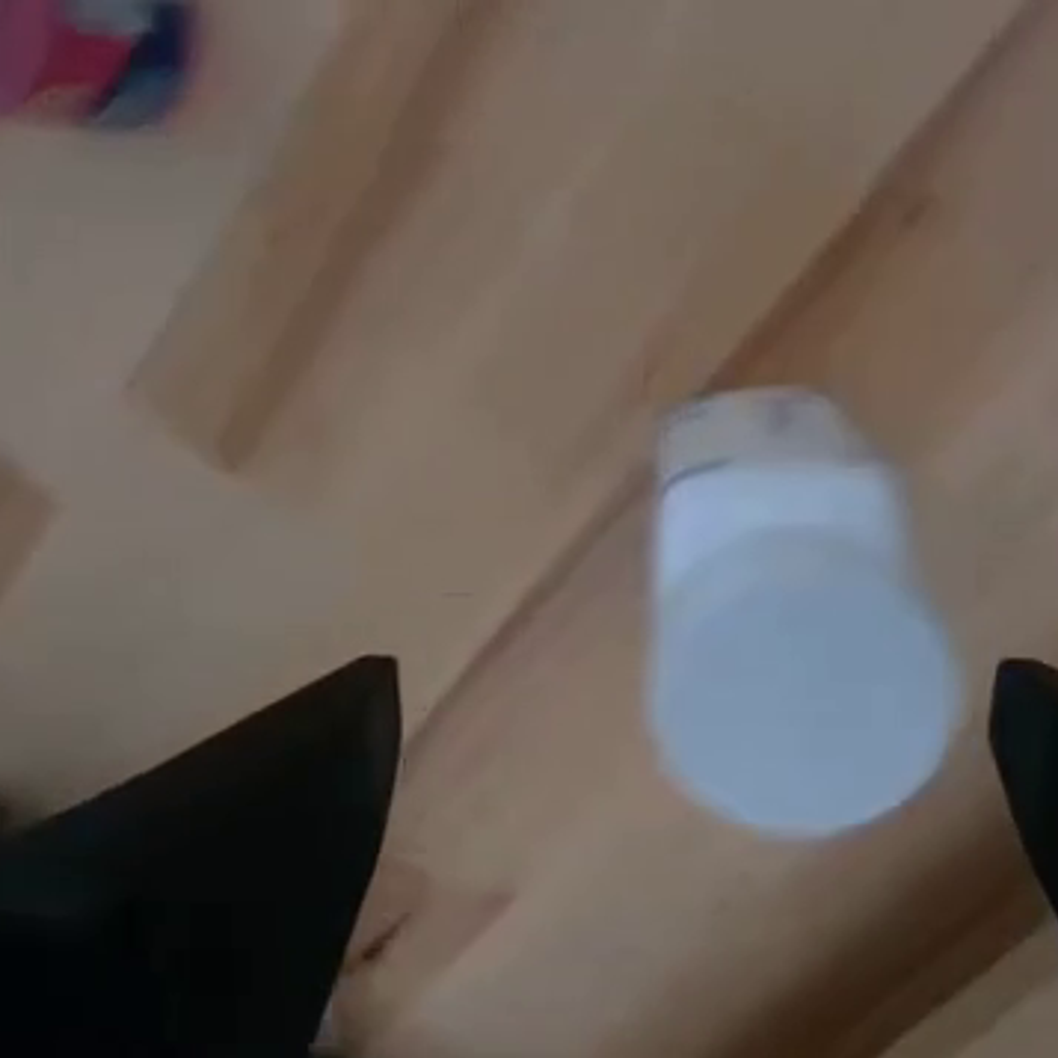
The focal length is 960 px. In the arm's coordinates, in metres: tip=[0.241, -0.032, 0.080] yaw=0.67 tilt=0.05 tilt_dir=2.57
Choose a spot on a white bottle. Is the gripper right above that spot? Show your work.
White bottle: at (804, 665)
Spot straight below the gripper: (705, 668)
Error right in the picture ≈ 0.012 m
Error up in the picture ≈ 0.001 m
Picture right, in the arm's axes = (cos(yaw), sin(yaw)) = (cos(0.67), sin(0.67)) = (0.784, 0.621)
Picture up, in the arm's axes = (-sin(yaw), cos(yaw)) = (-0.621, 0.784)
Move = error right * picture right + error up * picture up = 0.012 * (0.784, 0.621) + 0.001 * (-0.621, 0.784) = (0.009, 0.008) m
Target = tip + move = (0.241, -0.032) + (0.009, 0.008) = (0.250, -0.024) m
Length of the move = sqrt(0.009^2 + 0.008^2) = 0.012 m
Lined up (within 0.02 m)? 0.012 < 0.02, so yes
